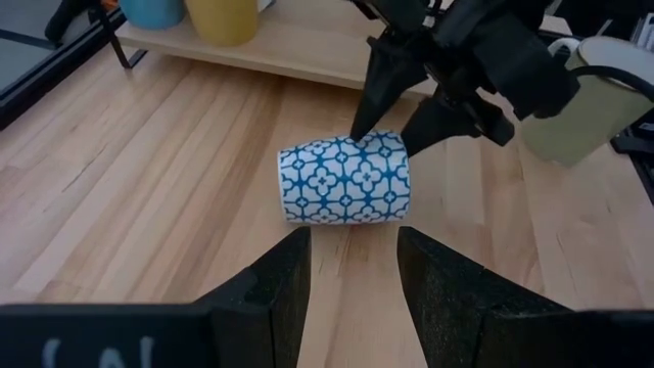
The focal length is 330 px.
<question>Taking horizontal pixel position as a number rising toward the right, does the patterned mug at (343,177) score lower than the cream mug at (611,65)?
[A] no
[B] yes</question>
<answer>[B] yes</answer>
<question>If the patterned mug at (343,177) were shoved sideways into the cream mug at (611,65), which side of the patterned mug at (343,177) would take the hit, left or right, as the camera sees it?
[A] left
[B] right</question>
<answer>[B] right</answer>
